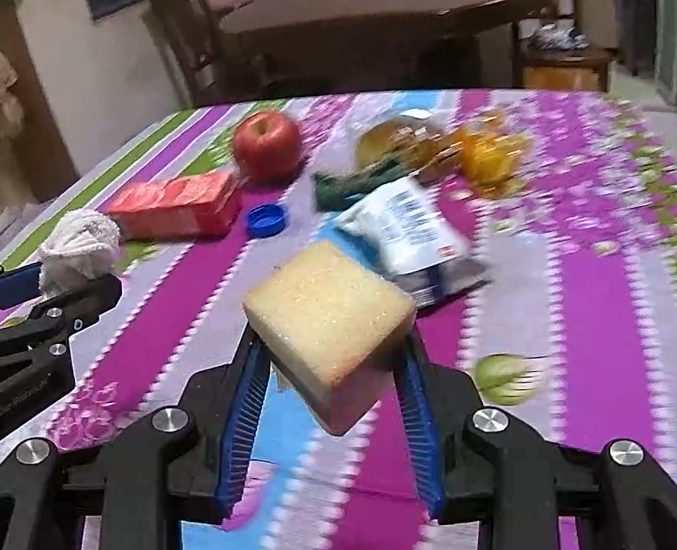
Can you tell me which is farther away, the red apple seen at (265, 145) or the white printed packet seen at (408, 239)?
The red apple, it's more distant.
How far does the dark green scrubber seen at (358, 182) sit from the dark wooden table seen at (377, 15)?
Best guess: 893 mm.
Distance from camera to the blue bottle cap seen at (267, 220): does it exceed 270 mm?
yes
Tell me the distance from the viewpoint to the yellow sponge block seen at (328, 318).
Close to 103 mm.
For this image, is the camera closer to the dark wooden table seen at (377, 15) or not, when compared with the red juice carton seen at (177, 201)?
no
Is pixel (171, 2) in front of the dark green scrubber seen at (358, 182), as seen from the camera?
no
